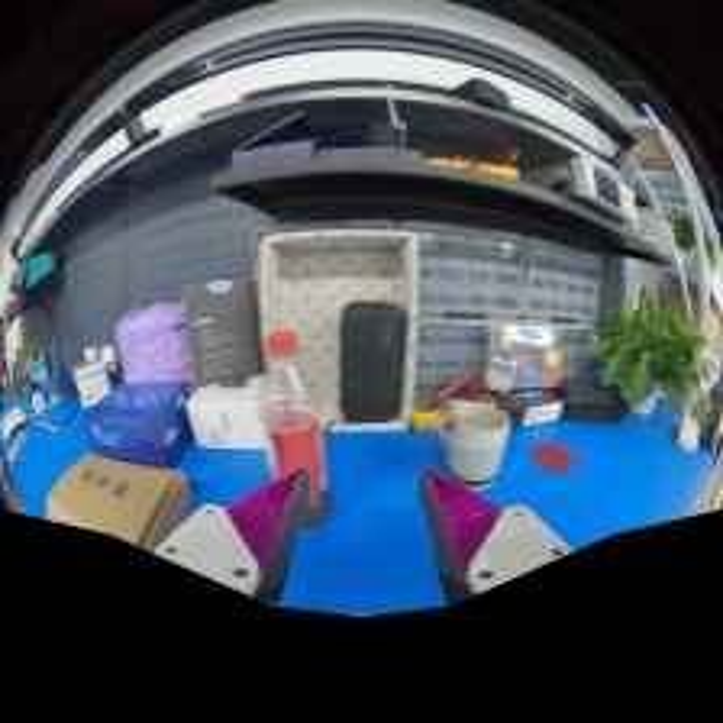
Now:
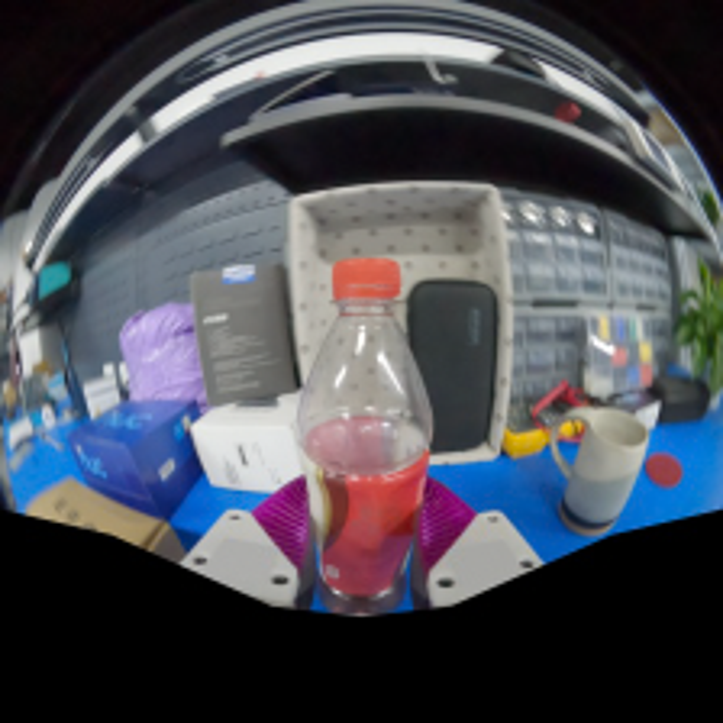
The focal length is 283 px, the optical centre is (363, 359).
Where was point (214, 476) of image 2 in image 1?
[203, 439]
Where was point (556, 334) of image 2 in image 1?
[465, 339]
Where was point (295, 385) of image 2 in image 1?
[259, 369]
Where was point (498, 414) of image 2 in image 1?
[405, 398]
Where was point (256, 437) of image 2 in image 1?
[235, 409]
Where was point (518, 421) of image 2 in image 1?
[426, 403]
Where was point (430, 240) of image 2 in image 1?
[364, 267]
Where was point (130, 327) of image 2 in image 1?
[127, 322]
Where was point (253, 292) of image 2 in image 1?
[230, 301]
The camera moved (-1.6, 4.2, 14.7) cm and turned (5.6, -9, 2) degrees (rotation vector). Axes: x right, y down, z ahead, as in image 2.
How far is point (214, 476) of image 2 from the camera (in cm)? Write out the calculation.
Same point in image 1: (203, 439)
Lens distortion: too large to triangulate
Depth ≈ 31.2 cm
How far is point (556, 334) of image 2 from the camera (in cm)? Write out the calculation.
Same point in image 1: (465, 339)
Lens distortion: too large to triangulate
Depth ≈ 37.5 cm
